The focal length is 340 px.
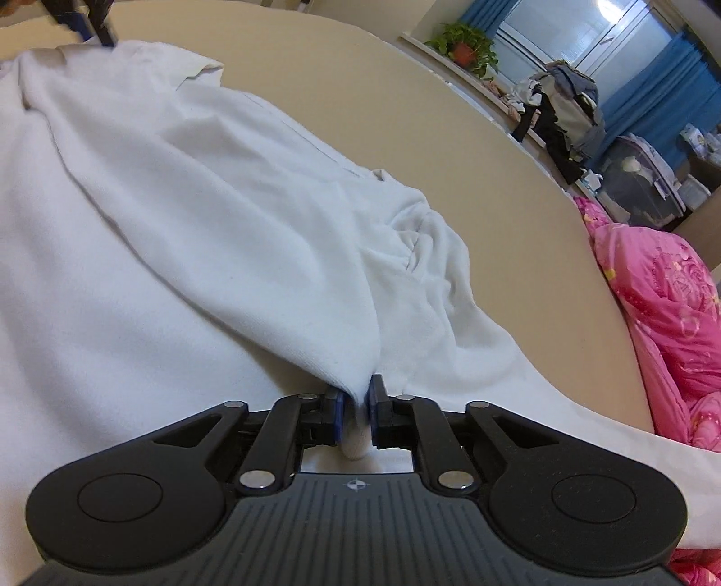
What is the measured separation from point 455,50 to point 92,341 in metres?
2.27

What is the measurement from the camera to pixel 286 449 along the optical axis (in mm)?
68

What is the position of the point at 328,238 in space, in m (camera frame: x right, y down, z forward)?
(-0.017, -0.039, 0.200)

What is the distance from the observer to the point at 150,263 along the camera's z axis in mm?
129

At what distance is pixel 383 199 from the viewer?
270 mm

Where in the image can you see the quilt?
[667,298]

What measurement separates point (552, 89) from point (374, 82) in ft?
5.20

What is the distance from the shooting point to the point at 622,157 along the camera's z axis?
1.38m

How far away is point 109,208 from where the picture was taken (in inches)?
5.02

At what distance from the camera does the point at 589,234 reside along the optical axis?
0.94m

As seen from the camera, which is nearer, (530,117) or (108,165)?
(108,165)

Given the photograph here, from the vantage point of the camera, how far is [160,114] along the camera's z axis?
0.612 ft

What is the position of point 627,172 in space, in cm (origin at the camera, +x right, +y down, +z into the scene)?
(149.2, -72.0, 130.9)

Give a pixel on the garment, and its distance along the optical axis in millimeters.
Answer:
(203,217), 151 millimeters

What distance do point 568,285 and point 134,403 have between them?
24.12 inches

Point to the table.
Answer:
(361, 104)

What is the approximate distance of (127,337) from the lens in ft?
0.36

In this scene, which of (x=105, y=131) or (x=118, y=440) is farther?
(x=105, y=131)

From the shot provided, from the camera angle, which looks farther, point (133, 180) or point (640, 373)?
point (640, 373)

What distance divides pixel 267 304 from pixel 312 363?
3.5 cm
